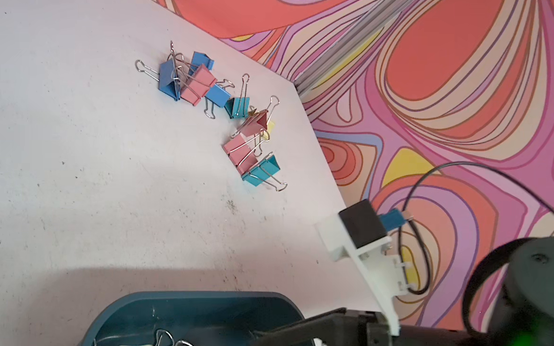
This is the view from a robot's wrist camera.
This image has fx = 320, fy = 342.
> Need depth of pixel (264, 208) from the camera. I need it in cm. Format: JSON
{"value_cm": 50.6}
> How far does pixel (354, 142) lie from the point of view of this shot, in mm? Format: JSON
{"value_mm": 857}
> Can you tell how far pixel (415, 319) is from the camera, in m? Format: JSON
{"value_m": 0.720}
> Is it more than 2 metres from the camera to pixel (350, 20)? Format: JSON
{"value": false}
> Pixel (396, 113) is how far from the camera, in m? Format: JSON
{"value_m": 0.809}
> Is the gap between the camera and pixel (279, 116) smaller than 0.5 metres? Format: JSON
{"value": false}
